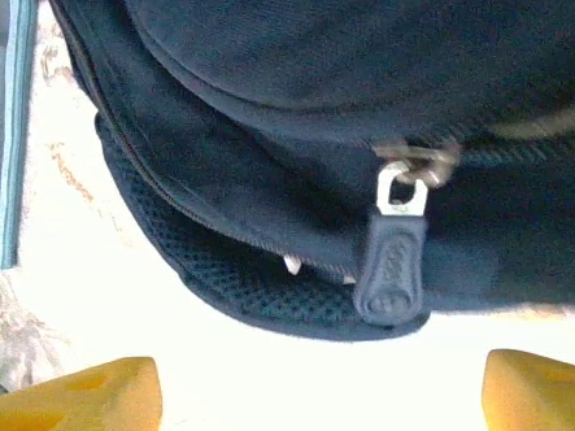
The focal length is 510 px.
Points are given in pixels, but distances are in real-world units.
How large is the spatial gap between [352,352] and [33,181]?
288 millimetres

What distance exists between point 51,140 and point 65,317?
0.12 m

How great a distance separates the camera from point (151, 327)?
0.30 m

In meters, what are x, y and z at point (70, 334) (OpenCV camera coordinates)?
(-0.152, 0.083, 0.370)

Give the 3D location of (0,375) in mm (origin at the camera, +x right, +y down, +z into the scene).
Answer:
(-247, 138, 457)

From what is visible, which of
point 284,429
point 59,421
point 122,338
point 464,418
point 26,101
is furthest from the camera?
point 26,101

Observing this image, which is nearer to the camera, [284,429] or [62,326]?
[284,429]

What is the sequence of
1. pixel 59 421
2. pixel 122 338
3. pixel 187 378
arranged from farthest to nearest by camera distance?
pixel 122 338, pixel 187 378, pixel 59 421

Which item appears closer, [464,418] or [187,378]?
[464,418]

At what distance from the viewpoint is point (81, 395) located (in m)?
0.08

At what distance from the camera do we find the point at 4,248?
0.41m

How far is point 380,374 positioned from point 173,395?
14.3 cm

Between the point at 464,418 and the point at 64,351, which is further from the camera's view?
the point at 64,351

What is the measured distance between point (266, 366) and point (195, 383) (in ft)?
0.19

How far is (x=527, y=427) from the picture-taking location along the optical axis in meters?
0.08

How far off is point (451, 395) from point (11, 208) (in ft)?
1.16

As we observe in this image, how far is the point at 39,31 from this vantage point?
0.36 meters

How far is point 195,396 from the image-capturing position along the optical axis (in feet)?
0.93

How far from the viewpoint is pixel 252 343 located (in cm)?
25.2

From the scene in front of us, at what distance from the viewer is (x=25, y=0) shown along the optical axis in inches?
13.89

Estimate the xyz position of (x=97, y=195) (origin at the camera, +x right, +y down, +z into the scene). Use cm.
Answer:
(-12.0, -1.3, 32.9)

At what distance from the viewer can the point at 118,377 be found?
0.276 ft

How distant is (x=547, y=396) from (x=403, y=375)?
0.439 feet
